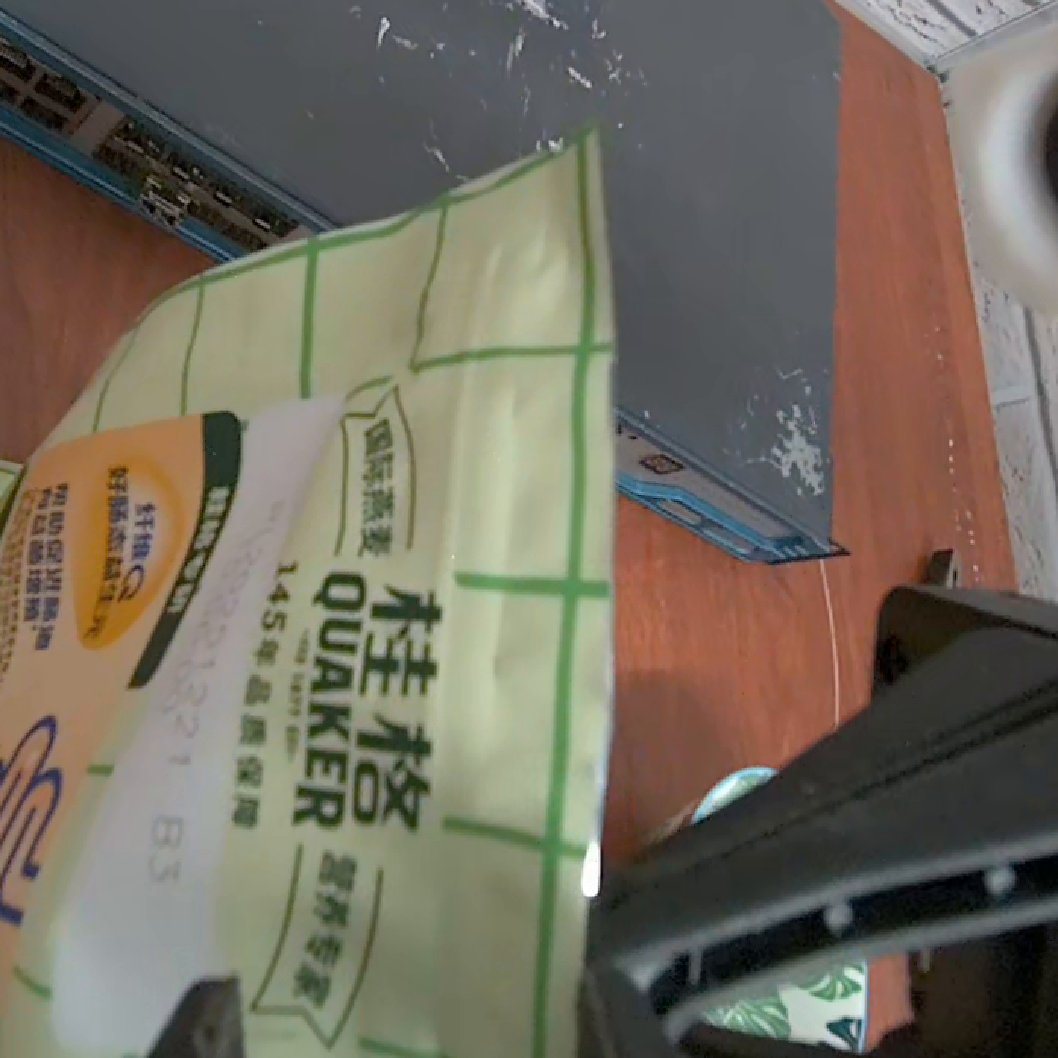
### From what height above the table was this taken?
10.9 inches.

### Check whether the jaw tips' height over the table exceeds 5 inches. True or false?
True.

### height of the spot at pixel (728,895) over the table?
8.3 inches.

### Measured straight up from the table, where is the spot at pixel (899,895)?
8.7 inches.

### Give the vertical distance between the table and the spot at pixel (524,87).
1.7 inches.

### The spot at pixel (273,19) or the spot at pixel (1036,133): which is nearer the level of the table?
The spot at pixel (273,19).

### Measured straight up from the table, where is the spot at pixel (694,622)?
0.0 inches.

